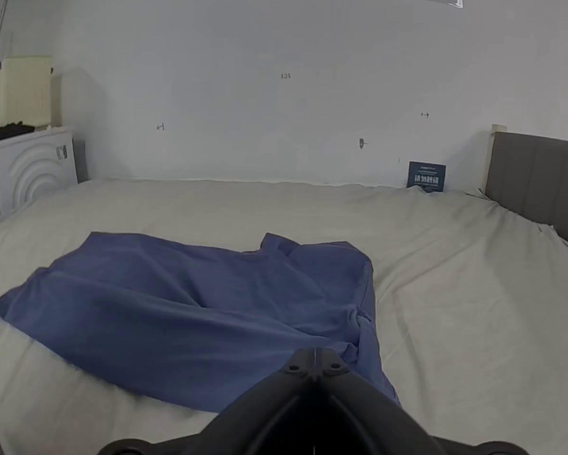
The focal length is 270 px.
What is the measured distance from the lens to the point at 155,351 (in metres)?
0.25

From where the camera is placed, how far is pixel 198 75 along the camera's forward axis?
3.732ft

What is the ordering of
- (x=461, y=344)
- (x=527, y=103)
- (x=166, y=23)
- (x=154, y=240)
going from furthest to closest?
1. (x=166, y=23)
2. (x=527, y=103)
3. (x=154, y=240)
4. (x=461, y=344)

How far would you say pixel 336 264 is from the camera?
1.383ft

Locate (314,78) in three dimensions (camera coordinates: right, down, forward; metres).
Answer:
(0.116, -0.649, 1.062)

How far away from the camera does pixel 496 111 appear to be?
923 mm

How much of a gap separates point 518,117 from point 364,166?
84.1cm

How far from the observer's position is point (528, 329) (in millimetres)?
270

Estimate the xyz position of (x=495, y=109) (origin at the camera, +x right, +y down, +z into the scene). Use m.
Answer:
(0.962, -0.570, 0.922)

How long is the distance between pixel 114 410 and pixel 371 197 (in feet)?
2.92

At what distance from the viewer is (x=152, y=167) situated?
134.8cm

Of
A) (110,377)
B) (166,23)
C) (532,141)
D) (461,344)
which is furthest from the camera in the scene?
(166,23)

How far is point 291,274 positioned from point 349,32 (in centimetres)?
109.9

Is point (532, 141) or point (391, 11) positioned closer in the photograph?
point (532, 141)

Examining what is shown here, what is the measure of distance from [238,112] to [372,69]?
0.62 metres

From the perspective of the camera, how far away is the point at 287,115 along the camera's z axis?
44.85 inches

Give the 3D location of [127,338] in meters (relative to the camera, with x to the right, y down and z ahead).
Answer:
(-0.178, 0.120, 0.256)

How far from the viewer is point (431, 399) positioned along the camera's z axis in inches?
8.60

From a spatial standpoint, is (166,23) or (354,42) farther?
(166,23)

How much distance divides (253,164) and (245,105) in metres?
0.27

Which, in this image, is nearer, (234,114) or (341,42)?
(341,42)

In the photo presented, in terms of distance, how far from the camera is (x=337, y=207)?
2.538ft

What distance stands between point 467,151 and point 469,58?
449 millimetres
